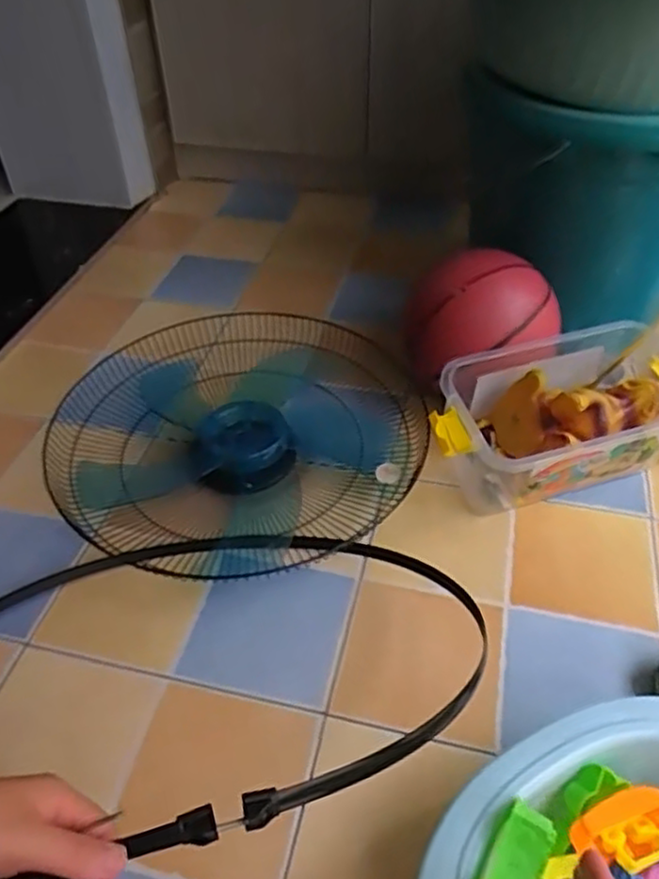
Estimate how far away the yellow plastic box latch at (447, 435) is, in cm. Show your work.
Opposite edges: (435, 411), (454, 456)
Physical span ≈ 5.2 cm
Apparent span = √((454 − 435)² + (456 − 411)²) = 49 px
Focal length ≈ 680 px
Depth = focal length × physical span / apparent span = 680 × 5.2 / 49 = 72.2 cm
